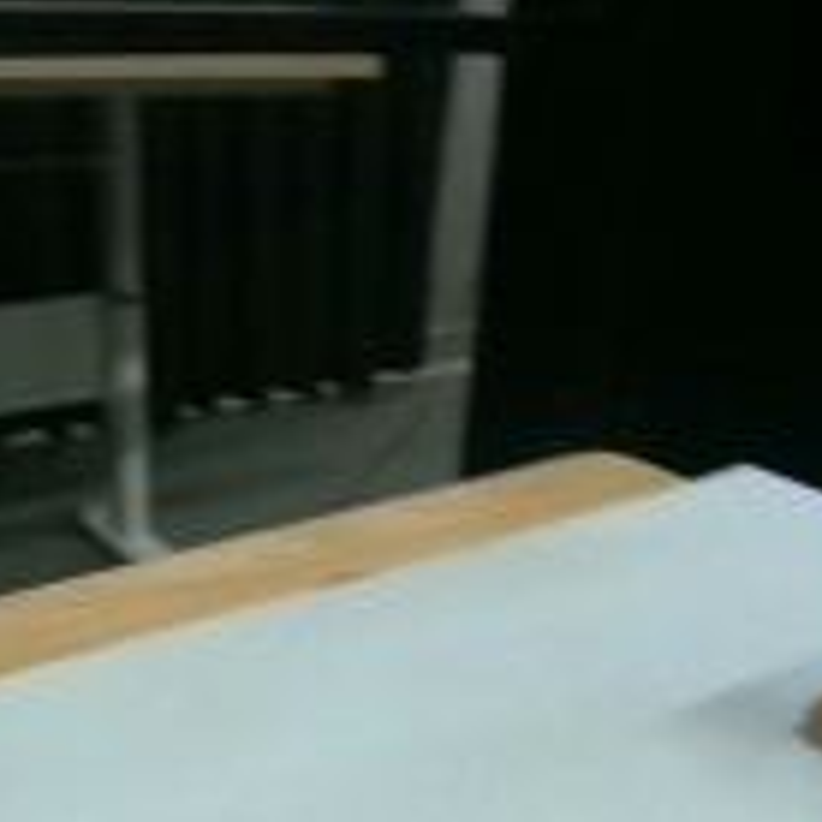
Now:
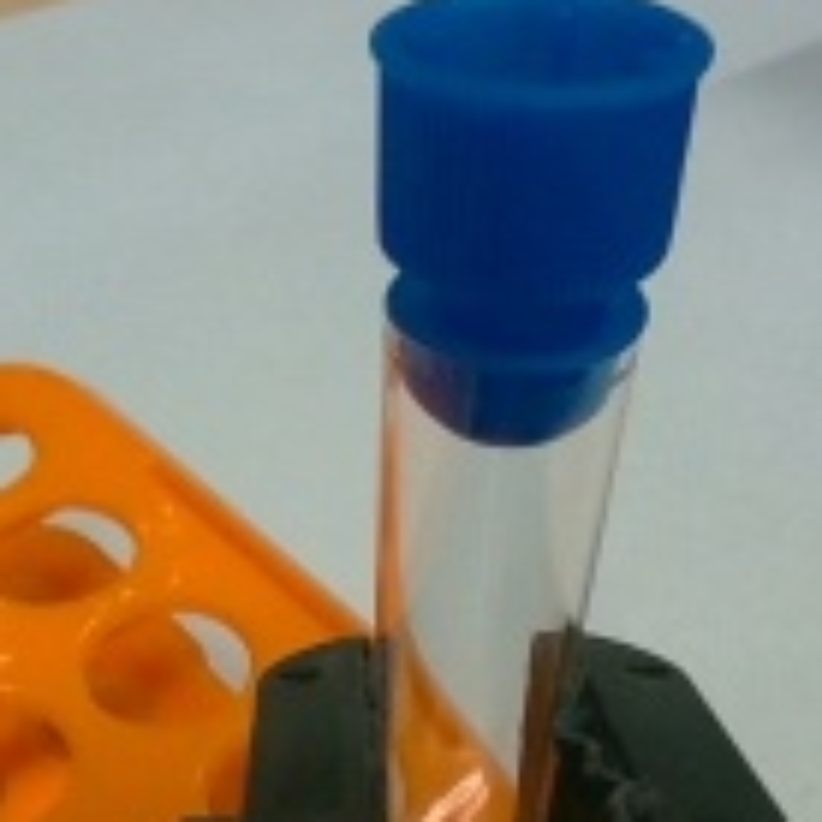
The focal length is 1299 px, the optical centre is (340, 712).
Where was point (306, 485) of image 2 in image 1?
out of view
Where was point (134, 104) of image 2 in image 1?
[235, 714]
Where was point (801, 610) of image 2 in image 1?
out of view
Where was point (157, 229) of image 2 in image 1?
[247, 818]
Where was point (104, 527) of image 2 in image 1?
out of view
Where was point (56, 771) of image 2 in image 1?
out of view
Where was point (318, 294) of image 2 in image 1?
out of view
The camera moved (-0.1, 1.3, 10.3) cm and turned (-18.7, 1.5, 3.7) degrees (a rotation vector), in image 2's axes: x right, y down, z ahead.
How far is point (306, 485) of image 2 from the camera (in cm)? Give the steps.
In image 1: out of view, so can't triangulate
Estimated depth ≈ 23.4 cm
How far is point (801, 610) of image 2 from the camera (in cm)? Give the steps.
In image 1: out of view, so can't triangulate
Estimated depth ≈ 21.6 cm
